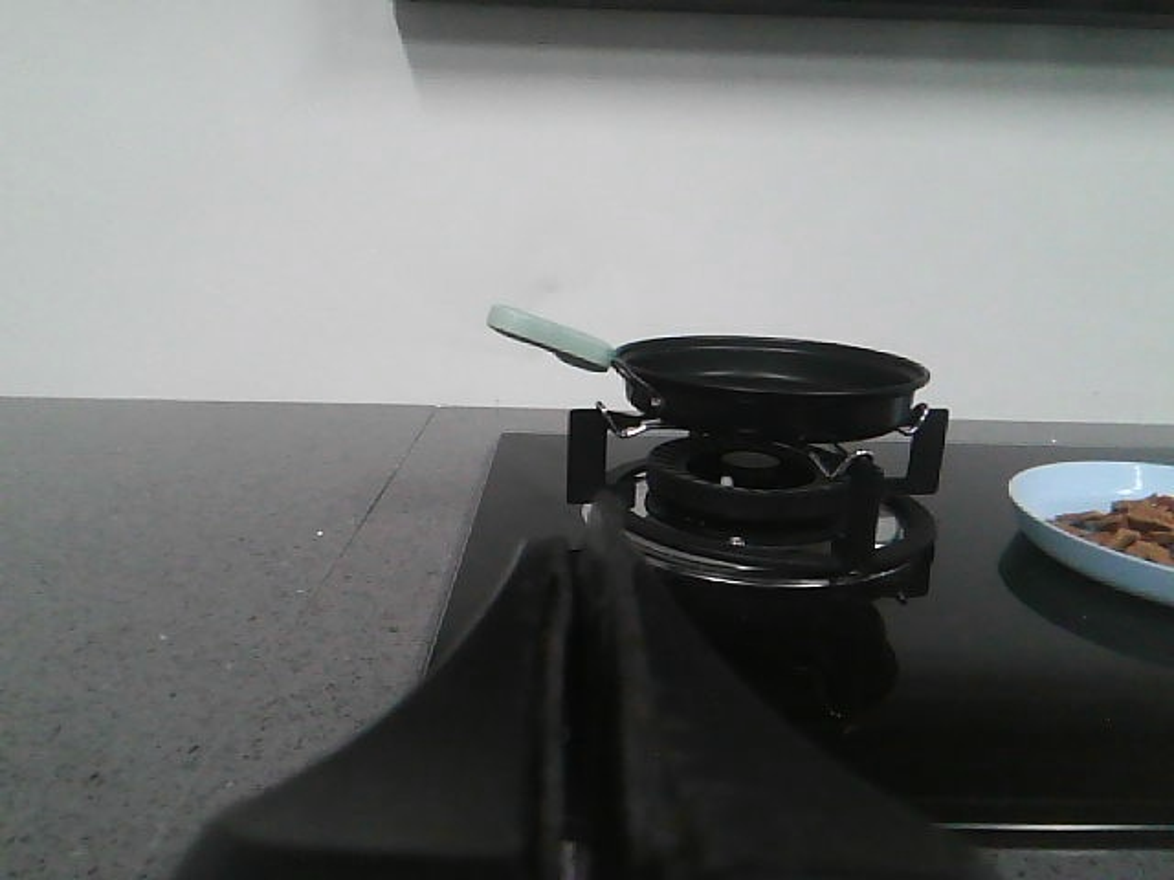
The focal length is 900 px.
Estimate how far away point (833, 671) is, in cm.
33.9
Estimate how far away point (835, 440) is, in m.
0.399
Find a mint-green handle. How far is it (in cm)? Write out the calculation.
Pixel: (569, 343)
Opposite edges: (491, 313), (611, 362)
Apparent span = sqrt((611 - 491)^2 + (362 - 313)^2) = 130 px
Actual span: about 5.9 cm
Depth = focal length * actual span / apparent span = 900 * 5.9 / 130 = 40.8 cm
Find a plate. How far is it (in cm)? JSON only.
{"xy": [1066, 486], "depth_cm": 52.6}
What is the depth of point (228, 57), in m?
0.675
